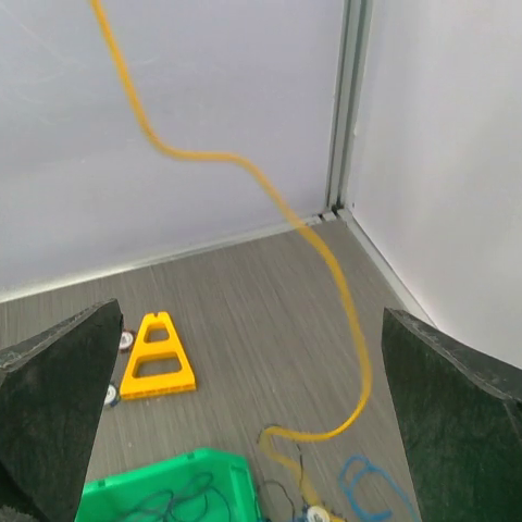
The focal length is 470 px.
[INFO] depth at the green tray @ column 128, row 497: 0.475m
[INFO] the green tray sideways correction: left by 0.129m
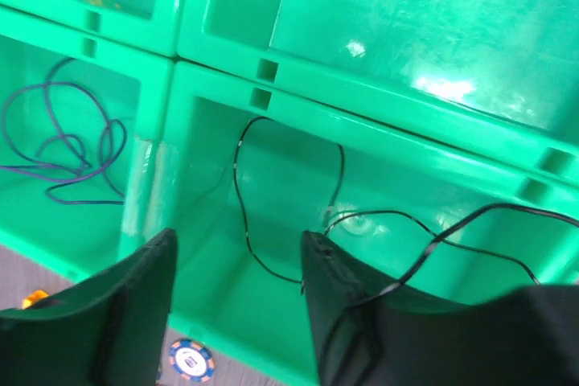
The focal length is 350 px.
[INFO] depth at the poker-chip disc @ column 192, row 363: 0.281m
[INFO] the poker-chip disc @ column 192, row 363 sideways correction: left by 0.044m
